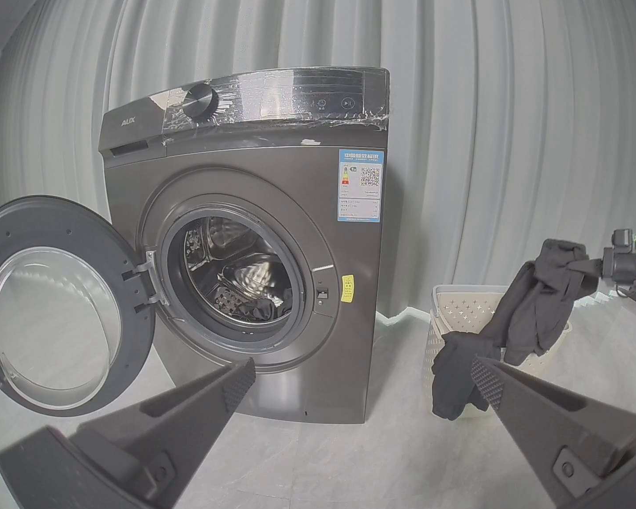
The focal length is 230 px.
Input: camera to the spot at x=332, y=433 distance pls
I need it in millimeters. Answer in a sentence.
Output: From where the picture was taken, the spot at x=332, y=433 is about 568 millimeters away.
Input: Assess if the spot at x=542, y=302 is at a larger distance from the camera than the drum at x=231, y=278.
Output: nope
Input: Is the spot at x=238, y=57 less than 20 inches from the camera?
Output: nope
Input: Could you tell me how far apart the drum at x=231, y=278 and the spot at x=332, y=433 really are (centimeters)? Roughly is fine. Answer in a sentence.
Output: A straight line from the drum at x=231, y=278 to the spot at x=332, y=433 would be 59 centimeters long.
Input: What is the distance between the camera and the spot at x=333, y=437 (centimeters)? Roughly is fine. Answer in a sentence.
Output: From the viewpoint of this photo, the spot at x=333, y=437 is 55 centimeters away.
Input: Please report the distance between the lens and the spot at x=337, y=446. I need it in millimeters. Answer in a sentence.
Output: The z-distance from the camera to the spot at x=337, y=446 is 528 millimeters.
